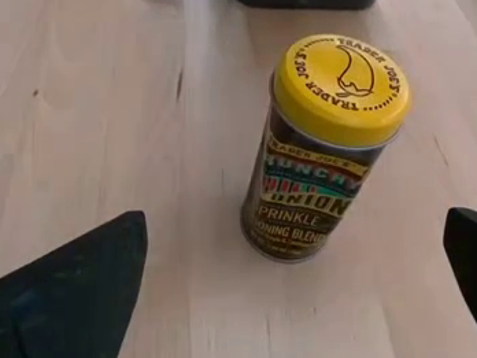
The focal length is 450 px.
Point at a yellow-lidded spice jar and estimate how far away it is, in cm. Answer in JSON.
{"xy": [340, 104], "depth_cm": 14.3}
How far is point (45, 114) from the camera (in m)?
0.26
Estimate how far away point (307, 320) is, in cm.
21.0
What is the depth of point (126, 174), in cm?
24.3
